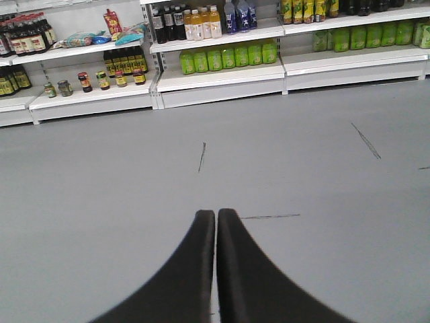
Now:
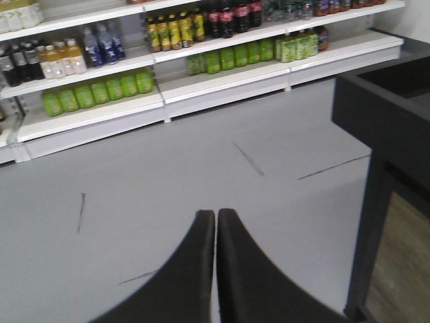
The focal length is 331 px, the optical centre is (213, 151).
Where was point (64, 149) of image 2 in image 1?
[192, 104]
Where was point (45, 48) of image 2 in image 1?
[191, 11]
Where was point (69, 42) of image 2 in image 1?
[211, 8]
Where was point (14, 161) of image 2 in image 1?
[151, 108]
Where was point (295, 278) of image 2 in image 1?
[398, 253]
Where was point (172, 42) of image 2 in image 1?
[304, 15]
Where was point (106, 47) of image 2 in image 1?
[242, 15]
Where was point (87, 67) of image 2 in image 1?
[222, 33]
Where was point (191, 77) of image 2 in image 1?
[315, 53]
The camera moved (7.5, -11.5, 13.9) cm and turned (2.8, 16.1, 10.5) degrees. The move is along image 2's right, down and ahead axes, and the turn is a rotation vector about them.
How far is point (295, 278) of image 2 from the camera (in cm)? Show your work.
Match in image 1: (398, 253)
Lens distortion: small
With the camera's turn undone = (398, 253) rotated by (-2.8, -16.1, -10.5) degrees = (307, 234)
Disparity in y = 234 - 278 = -44 px
Pixels from centre = 234 - 151 = 83 px
Depth = (focal length × move down - pixels from centre × move ahead) / disparity = (331 × (-11.5) - 83 × 13.9) / (-44) = (-3806.5 - 1153.7) / (-44) = -4960.2 / (-44) = 112.7 cm
